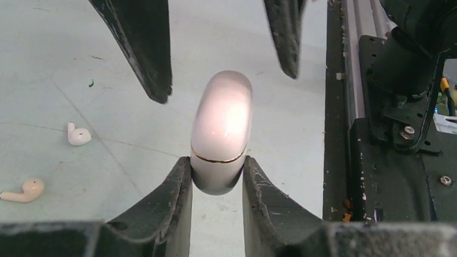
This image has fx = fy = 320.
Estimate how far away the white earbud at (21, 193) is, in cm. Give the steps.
Physical size ≈ 2.8 cm
Opposite edges: (9, 200), (43, 183)
Apparent size = sqrt((43 - 9)^2 + (200 - 183)^2) = 38 px
Depth = focal length * physical size / apparent size = 320 * 2.8 / 38 = 23.6 cm
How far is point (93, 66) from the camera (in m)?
0.366
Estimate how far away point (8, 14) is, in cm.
42.1
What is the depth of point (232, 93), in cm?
13.1
